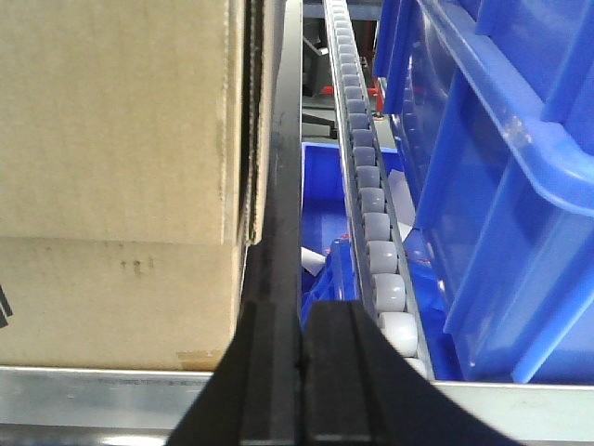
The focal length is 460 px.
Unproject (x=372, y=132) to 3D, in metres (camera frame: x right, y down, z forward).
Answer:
(0.091, -0.088, 0.547)

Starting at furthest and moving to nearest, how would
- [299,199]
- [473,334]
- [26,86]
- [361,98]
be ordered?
[361,98], [299,199], [473,334], [26,86]

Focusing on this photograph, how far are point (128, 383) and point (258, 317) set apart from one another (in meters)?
0.199

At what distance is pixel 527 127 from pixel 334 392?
16.1 centimetres

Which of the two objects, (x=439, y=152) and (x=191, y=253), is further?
(x=439, y=152)

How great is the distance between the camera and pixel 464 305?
0.937 ft

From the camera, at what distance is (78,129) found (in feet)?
0.501

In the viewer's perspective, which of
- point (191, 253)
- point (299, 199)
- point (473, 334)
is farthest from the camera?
point (299, 199)

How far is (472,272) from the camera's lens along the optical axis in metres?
0.268

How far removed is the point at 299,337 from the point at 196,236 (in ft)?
0.322

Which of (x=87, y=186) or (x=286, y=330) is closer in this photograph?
(x=286, y=330)

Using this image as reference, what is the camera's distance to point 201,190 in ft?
0.554

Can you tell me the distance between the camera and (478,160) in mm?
283

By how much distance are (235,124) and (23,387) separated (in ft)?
0.681

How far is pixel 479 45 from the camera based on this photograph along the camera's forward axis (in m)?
0.264

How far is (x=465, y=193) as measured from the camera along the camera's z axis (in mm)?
304

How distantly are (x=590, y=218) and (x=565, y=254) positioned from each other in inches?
0.88

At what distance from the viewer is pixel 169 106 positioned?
0.149 m

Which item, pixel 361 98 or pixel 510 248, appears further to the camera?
pixel 361 98

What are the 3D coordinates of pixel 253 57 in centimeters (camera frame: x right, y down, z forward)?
(-1.4, -4.9, 15.3)

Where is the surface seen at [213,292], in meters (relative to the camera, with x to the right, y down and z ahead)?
(-0.039, 0.041, 0.217)

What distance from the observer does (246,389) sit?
0.079m

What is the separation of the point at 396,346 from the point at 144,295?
0.190 m
